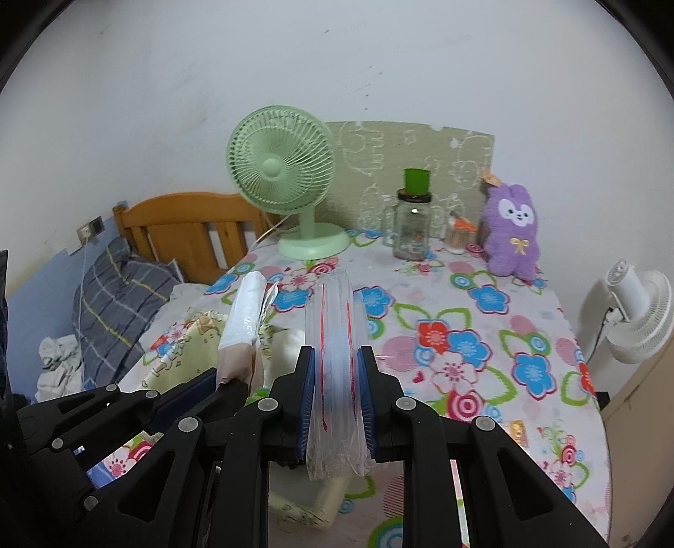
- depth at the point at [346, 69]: 17.5 inches
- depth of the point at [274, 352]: 8.5 inches
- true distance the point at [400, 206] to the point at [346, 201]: 8.2 inches
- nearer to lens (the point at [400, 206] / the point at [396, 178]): the point at [400, 206]
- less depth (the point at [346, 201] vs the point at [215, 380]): the point at [215, 380]
